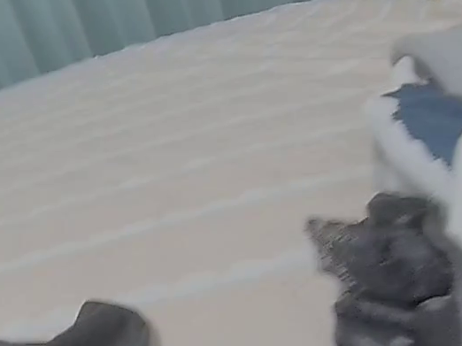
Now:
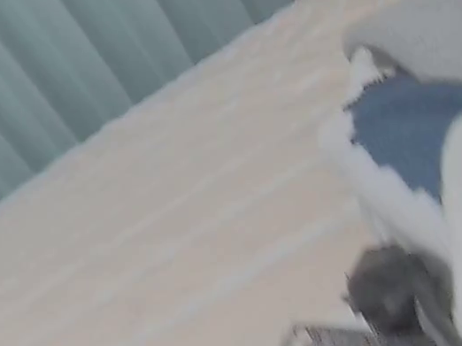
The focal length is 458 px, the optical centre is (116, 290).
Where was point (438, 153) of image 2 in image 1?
[455, 141]
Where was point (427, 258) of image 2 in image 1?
[430, 200]
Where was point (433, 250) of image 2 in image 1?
[437, 196]
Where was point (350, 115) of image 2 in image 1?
[393, 100]
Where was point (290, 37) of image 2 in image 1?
[331, 23]
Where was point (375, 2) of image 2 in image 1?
[419, 22]
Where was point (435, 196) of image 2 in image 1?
[447, 164]
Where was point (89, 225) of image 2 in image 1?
[115, 127]
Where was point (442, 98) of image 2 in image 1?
out of view
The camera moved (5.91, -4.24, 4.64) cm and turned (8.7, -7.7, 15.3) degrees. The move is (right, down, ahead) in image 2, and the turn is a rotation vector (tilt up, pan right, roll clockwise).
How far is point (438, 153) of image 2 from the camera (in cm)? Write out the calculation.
In image 1: (455, 141)
Lens distortion: too large to triangulate
Depth ~ 11.7 cm
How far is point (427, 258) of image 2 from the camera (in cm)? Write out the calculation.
In image 1: (430, 200)
Lens distortion: too large to triangulate
Depth ~ 11.5 cm
